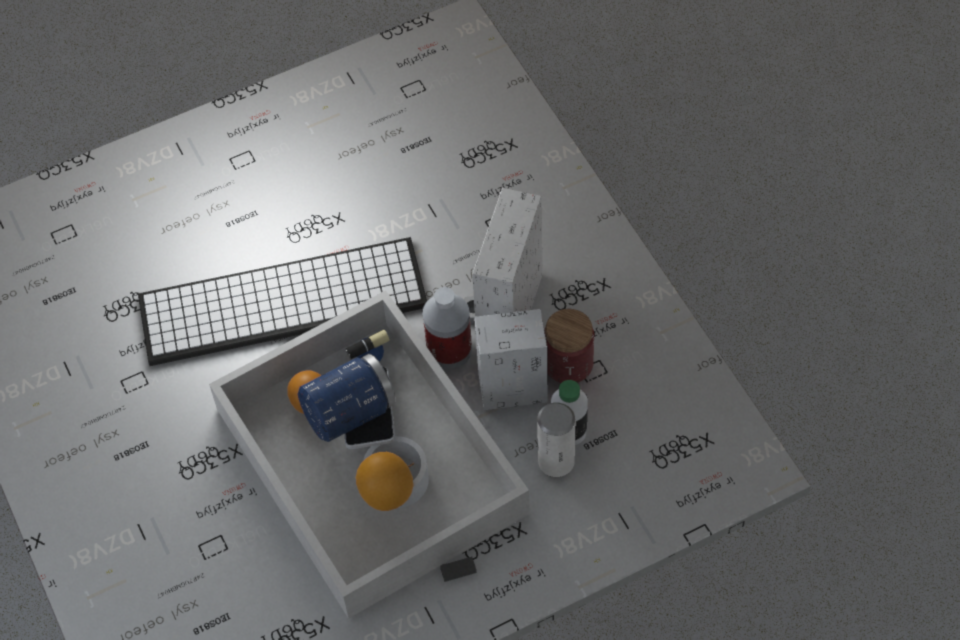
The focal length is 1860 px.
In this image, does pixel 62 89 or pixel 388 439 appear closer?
pixel 388 439

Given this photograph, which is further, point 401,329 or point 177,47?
point 177,47

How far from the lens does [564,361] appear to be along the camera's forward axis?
2.725 m

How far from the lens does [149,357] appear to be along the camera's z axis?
282.0 cm

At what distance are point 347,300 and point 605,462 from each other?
477 millimetres

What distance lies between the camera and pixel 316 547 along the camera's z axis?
101.32 inches

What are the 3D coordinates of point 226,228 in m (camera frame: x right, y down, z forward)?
(-0.404, -0.146, 2.961)

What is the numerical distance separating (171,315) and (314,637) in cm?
58.1

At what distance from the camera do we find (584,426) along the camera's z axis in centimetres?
270.3

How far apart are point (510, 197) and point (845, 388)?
3.548 ft

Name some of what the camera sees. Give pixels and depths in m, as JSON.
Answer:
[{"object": "block", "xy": [458, 569], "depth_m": 2.618}, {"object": "jar", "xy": [346, 397], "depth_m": 2.637}]

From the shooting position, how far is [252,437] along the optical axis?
8.760ft

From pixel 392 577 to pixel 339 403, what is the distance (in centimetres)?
25.8

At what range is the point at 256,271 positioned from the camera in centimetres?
289.8

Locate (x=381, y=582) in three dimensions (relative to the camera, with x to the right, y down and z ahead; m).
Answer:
(-0.136, 0.362, 2.566)

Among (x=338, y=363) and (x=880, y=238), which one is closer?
(x=338, y=363)

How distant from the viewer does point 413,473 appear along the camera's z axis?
2.711m

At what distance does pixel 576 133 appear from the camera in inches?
152.49
